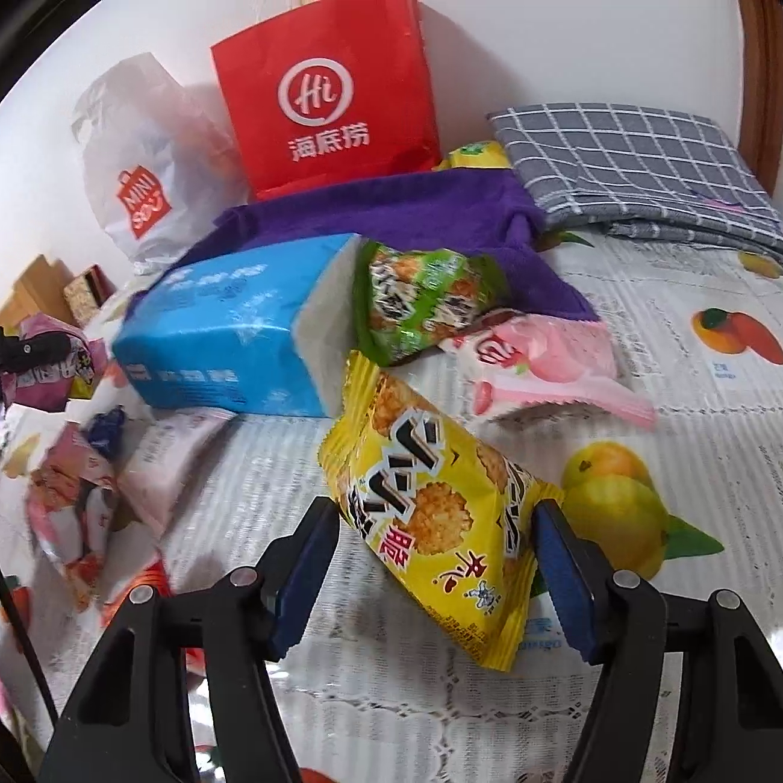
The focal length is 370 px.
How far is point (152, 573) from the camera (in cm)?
10.2
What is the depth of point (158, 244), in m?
0.37
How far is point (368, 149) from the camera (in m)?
0.32
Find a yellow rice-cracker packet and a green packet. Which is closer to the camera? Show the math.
Yellow rice-cracker packet: at (428, 512), depth ~ 8.8 cm
Green packet: at (422, 296), depth ~ 16.6 cm
Depths: 8.8 < 16.6
Closer: yellow rice-cracker packet
